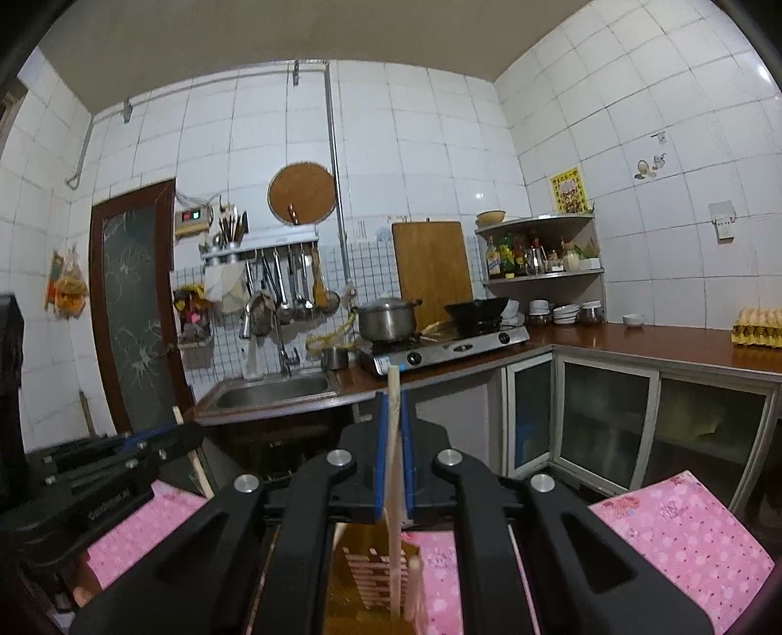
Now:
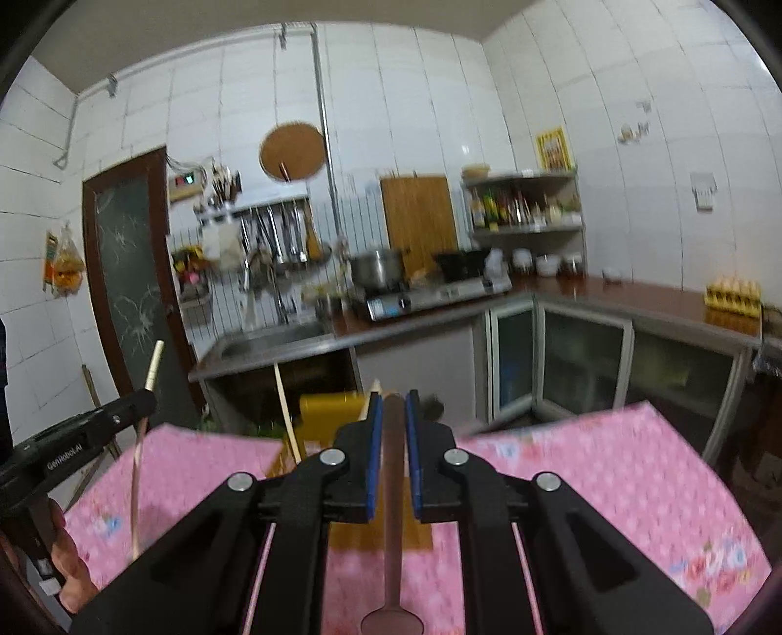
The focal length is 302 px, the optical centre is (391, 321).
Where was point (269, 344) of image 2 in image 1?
[269, 395]
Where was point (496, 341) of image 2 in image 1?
[513, 397]
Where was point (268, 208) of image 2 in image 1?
[273, 250]
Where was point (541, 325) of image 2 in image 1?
[561, 379]
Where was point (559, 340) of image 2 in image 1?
[580, 394]
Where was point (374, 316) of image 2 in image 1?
[381, 371]
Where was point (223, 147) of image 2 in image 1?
[232, 184]
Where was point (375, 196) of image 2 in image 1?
[386, 243]
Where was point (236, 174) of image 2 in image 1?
[243, 213]
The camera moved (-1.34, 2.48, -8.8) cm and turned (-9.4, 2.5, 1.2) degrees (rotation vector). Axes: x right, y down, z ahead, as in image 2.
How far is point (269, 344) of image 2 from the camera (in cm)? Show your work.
Match in image 1: (269, 395)
Lens distortion: too large to triangulate
Estimated depth ≈ 113.5 cm
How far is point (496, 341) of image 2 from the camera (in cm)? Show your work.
Match in image 1: (513, 397)
Lens distortion: too large to triangulate
Estimated depth ≈ 131.1 cm
